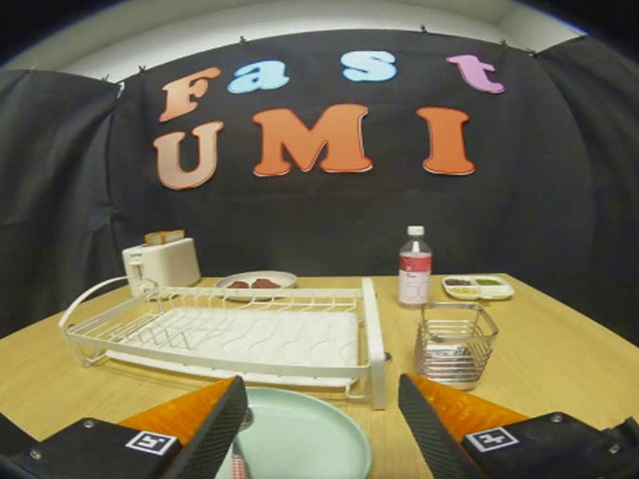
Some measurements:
**Say the depth of pixel (357, 442).**
About 18.9 centimeters

**how far away is the pale green plate seen at (306, 450) from the camera in this shot**
About 18.6 centimeters

**How far off is the white toaster seen at (161, 263) from whoever took this picture?**
About 62.3 centimeters

**how far away is the red label seen at (414, 265) from the camera in this shot**
About 53.0 centimeters

